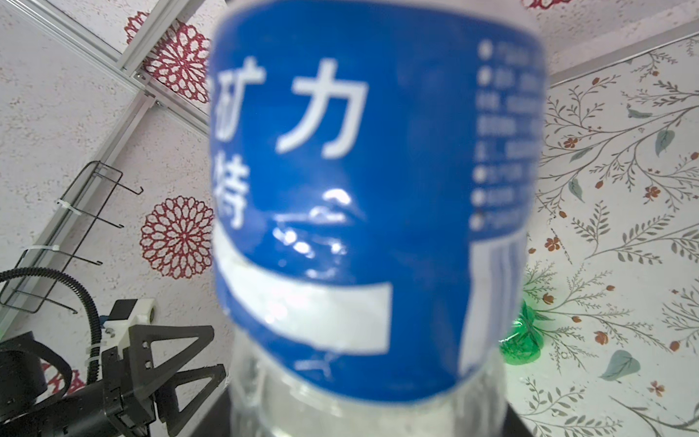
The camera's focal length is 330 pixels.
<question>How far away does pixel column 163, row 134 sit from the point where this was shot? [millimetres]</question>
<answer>About 741 mm</answer>
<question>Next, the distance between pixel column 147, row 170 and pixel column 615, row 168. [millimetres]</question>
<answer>About 818 mm</answer>
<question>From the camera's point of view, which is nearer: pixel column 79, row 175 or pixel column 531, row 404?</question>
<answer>Pixel column 531, row 404</answer>
